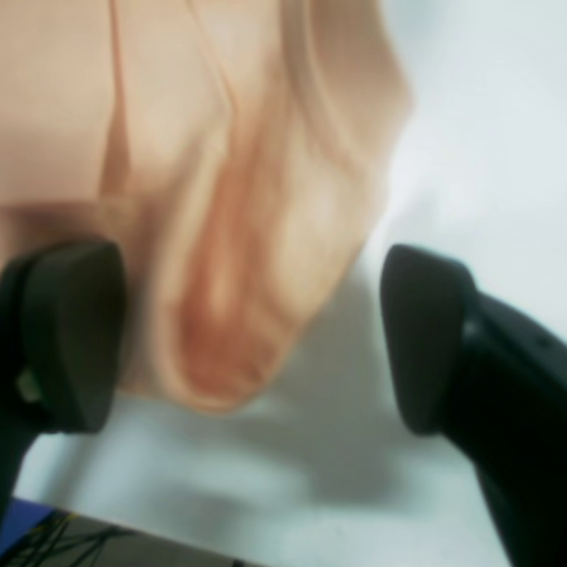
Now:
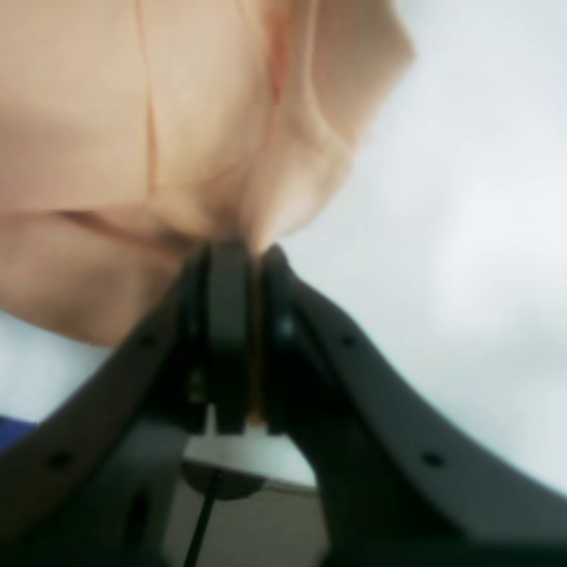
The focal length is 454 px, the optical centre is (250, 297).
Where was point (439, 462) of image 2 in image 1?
on the gripper
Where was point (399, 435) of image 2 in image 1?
on the gripper
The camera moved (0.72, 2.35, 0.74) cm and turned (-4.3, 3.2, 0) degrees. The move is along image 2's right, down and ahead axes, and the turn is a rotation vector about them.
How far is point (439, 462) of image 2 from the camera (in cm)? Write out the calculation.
Same point in image 1: it moves with the camera, so can't triangulate
Depth by eye ≈ 5.8 cm
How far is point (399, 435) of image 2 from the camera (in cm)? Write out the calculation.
Same point in image 1: it moves with the camera, so can't triangulate
Depth by eye ≈ 6.2 cm
